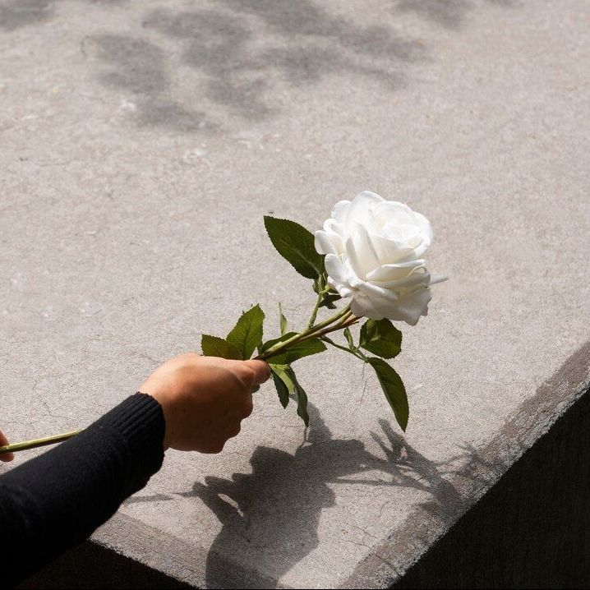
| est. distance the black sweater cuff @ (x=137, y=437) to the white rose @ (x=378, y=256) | 0.251 meters. |
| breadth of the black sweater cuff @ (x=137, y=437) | 0.077 meters. |
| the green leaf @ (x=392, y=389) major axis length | 0.073 meters. |
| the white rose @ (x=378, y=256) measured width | 0.097 meters. |
